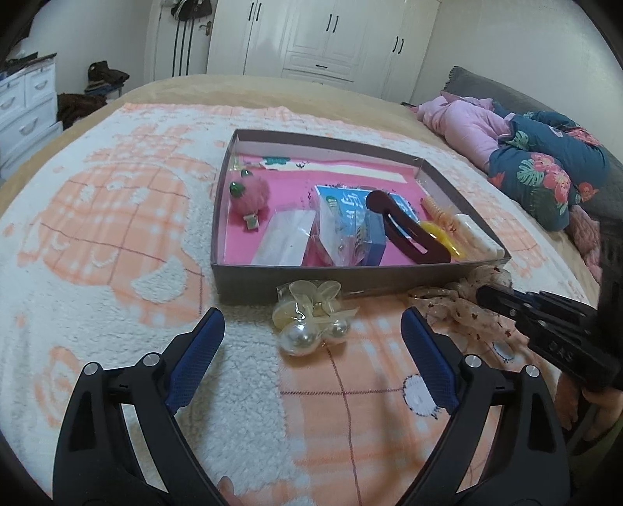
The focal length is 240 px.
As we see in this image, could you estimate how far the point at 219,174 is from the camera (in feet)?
0.825

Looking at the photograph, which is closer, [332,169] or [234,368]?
[234,368]

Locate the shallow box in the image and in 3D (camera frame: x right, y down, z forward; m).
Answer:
(350, 278), at (0.024, 0.019, 0.148)

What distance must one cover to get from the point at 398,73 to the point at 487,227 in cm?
288.7

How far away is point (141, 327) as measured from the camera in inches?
4.42

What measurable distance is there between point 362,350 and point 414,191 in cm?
27.2

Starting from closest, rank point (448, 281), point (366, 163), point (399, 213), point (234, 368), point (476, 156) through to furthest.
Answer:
point (234, 368)
point (448, 281)
point (399, 213)
point (366, 163)
point (476, 156)

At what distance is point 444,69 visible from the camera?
68.65 inches

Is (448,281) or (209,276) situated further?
(448,281)

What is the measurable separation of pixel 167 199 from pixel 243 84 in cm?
92.1

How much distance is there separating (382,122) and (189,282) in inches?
31.58

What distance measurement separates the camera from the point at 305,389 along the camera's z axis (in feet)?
0.374

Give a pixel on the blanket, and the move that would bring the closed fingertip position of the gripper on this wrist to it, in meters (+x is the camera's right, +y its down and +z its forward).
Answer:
(117,218), offset (-0.179, -0.062, 0.037)

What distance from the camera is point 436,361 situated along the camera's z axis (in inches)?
2.85

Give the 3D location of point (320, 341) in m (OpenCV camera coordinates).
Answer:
(0.005, 0.053, 0.129)

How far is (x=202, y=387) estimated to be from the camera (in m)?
0.101

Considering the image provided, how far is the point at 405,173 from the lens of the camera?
359 mm

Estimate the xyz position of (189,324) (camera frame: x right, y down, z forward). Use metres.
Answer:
(-0.073, 0.046, 0.126)

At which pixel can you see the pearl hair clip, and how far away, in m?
(311, 320), 0.127 m

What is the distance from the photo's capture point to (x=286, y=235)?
176 mm
